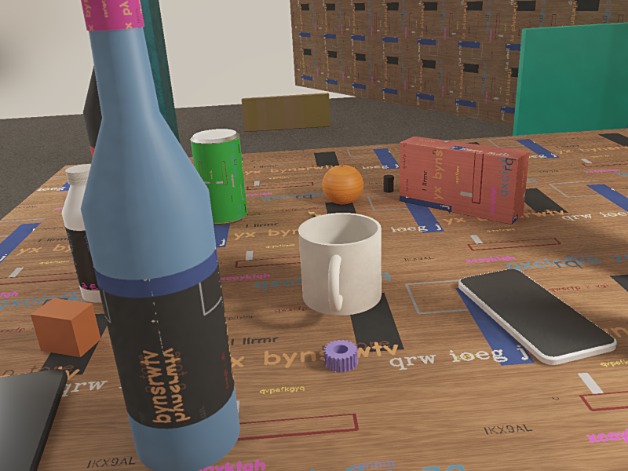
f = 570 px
**Question:** For my depth test, please say which of the phone at column 536, row 317 and the cap at column 388, row 184 is the farther object.
(1) the phone
(2) the cap
**Answer:** (2) the cap

**Question:** Looking at this photo, what's the depth of the block at column 66, row 326?
(1) 82.4 cm
(2) 51.2 cm
(3) 31.8 cm
(4) 19.7 cm
**Answer:** (2) 51.2 cm

**Question:** Which sits closer to the camera, point column 199, row 353 or point column 88, row 8, in this frame?
(1) point column 88, row 8
(2) point column 199, row 353
**Answer:** (1) point column 88, row 8

